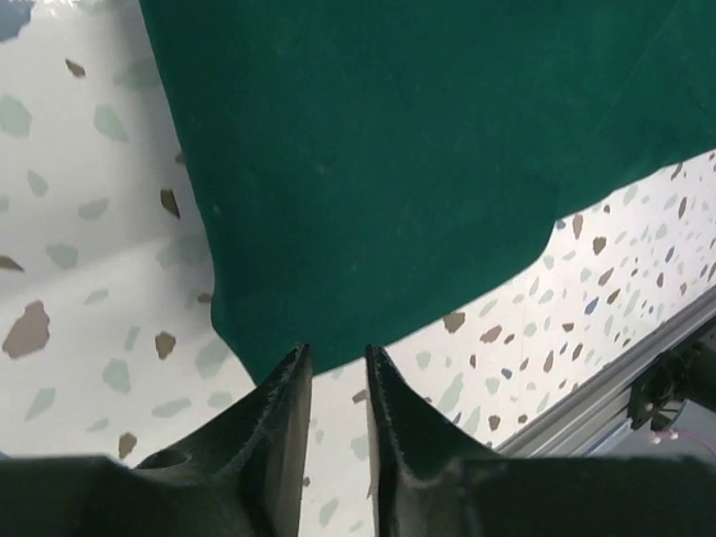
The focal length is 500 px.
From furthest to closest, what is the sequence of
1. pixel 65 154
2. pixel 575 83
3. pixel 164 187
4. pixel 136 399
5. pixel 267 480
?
pixel 575 83 > pixel 136 399 > pixel 164 187 > pixel 65 154 > pixel 267 480

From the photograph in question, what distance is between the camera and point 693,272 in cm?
51.0

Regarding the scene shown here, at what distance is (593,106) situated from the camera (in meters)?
0.291

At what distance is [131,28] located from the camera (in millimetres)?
165

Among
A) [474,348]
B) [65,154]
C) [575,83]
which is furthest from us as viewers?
[474,348]

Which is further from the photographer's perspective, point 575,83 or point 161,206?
point 575,83

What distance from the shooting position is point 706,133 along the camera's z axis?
395mm

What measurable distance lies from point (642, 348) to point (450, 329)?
0.301 m

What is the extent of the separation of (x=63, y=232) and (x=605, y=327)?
1.382ft

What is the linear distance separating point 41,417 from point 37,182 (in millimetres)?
91

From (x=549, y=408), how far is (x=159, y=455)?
0.419 meters

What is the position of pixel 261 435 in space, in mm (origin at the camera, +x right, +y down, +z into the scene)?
(-16, 28, 83)

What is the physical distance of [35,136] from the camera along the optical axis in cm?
16.0

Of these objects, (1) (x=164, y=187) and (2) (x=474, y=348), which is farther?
(2) (x=474, y=348)

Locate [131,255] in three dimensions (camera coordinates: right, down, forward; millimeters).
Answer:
(-86, -5, 190)

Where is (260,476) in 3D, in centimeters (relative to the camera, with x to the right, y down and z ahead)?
(-1.3, 2.7, 6.6)

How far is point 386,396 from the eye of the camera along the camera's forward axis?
4.01 inches

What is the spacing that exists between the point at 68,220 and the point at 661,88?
0.373 m

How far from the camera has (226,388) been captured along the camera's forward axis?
0.769ft

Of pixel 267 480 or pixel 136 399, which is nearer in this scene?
pixel 267 480

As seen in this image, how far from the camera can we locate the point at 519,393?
1.282 feet

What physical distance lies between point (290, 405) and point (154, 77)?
0.133 m

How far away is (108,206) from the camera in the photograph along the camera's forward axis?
0.179m
